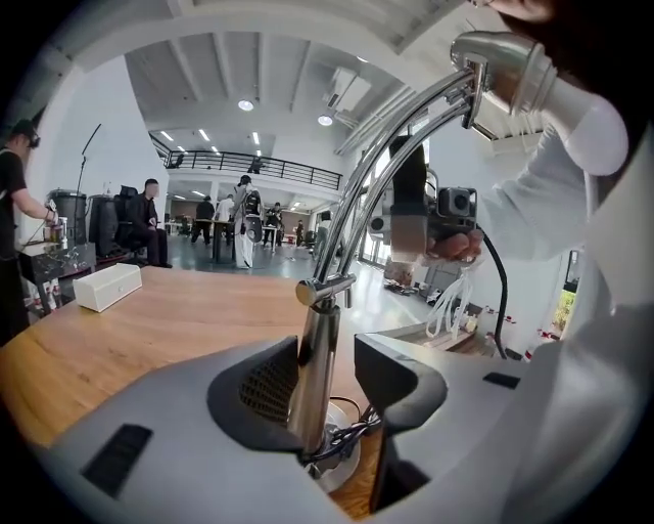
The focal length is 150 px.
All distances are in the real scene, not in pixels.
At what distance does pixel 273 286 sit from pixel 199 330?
43.0 cm

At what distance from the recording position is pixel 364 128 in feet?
14.320

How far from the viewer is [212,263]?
238.1 centimetres

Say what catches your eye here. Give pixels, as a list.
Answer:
- white box [107, 288]
- upright post [327, 308]

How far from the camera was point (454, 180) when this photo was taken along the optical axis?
6.880ft

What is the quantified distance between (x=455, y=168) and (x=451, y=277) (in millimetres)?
1954

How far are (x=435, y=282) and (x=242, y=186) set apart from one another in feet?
11.894

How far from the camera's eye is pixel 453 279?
2.011 metres

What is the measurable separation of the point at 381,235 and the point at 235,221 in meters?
2.668

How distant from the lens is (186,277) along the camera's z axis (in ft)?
1.980

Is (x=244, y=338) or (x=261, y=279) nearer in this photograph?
(x=244, y=338)

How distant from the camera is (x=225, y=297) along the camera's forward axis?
531 mm

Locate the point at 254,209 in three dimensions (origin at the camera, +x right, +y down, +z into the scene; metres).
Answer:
(-1.129, -0.828, 2.220)

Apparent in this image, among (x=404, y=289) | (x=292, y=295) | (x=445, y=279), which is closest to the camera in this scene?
(x=292, y=295)

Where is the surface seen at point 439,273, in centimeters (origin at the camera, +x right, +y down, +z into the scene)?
(190.4, 19.7, 227.0)

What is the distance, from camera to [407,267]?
3.052m

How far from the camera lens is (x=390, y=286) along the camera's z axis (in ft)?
9.758

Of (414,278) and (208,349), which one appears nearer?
(208,349)
